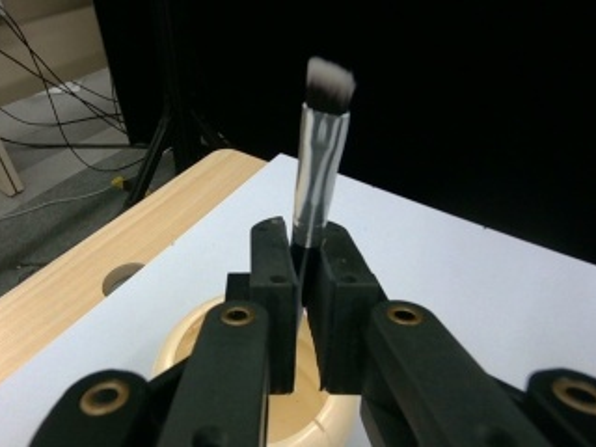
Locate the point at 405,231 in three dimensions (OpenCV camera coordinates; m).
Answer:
(0.106, 0.008, 0.416)

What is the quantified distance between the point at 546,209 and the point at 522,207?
0.040 m

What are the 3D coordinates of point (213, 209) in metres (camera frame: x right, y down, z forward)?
(-0.091, -0.015, 0.428)

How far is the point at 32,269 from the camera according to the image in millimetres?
1200

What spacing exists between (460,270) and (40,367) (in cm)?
35.8

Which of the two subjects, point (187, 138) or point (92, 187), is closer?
point (187, 138)

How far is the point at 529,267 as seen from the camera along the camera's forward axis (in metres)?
0.387

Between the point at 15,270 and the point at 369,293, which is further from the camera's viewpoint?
the point at 15,270

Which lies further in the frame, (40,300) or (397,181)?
(397,181)

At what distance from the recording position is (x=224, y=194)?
482mm

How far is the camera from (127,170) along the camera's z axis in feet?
5.244

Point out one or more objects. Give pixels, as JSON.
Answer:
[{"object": "makeup brush", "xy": [321, 162]}]

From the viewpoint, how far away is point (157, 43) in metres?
1.186

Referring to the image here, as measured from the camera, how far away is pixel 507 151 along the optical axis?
0.804 metres

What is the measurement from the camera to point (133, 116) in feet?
4.593

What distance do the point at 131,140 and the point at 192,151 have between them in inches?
9.93

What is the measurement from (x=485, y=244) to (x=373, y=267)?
0.384 feet

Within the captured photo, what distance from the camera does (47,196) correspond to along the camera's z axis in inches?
57.27
